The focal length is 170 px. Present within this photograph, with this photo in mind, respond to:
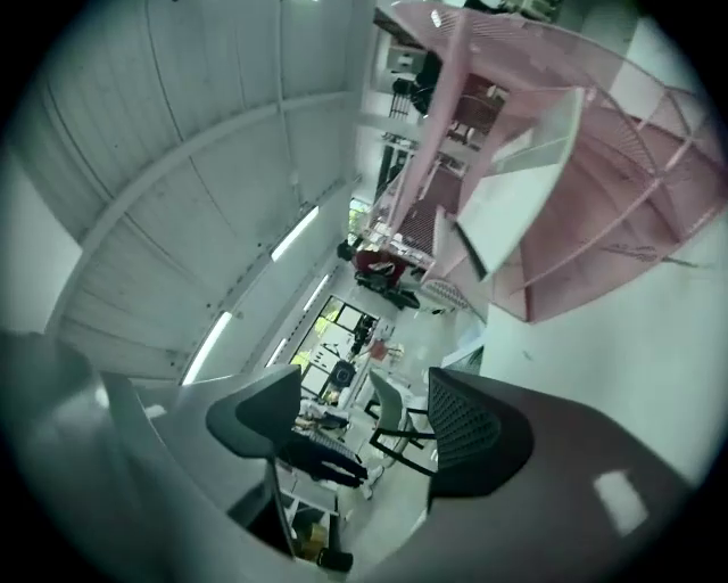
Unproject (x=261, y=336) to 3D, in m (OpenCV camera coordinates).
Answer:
(-2.432, 1.181, 3.596)

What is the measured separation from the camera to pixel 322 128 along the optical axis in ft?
6.986

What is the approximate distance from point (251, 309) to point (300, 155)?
2.739 meters

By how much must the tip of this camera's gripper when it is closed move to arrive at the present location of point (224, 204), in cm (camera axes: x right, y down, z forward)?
(-154.7, -95.3, 138.8)

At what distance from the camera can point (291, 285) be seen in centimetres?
396.2

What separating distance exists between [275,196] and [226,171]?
2.912 feet

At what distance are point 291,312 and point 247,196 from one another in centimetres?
296.5

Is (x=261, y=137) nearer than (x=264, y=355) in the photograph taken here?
Yes

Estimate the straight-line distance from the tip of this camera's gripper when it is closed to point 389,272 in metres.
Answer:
1.832

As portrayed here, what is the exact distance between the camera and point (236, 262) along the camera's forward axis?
206.3cm

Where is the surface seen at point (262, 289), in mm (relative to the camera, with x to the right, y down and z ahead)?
(-1908, 72, 2924)

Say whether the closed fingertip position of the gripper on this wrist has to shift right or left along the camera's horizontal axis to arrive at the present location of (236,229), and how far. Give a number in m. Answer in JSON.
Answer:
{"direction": "left", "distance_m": 1.614}

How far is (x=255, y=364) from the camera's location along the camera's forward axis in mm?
3420

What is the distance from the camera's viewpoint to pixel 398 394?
0.973 meters

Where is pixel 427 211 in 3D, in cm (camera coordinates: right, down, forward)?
(57.0, -69.0, 147.7)

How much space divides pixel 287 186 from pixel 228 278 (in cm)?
159.7

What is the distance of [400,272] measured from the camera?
1906 mm

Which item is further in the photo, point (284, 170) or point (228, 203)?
point (284, 170)

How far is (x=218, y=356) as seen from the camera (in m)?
2.382

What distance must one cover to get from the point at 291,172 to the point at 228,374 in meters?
3.964

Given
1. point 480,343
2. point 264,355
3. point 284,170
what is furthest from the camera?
point 264,355

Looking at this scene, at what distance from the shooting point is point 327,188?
3.242 meters

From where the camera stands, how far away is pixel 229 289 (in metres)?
2.143

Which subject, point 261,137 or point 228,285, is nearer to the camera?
point 261,137

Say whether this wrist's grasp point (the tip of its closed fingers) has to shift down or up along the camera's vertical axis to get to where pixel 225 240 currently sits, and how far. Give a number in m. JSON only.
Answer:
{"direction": "up", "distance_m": 0.605}

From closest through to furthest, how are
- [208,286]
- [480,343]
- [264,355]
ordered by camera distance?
[480,343]
[208,286]
[264,355]

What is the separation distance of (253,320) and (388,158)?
3.808 metres
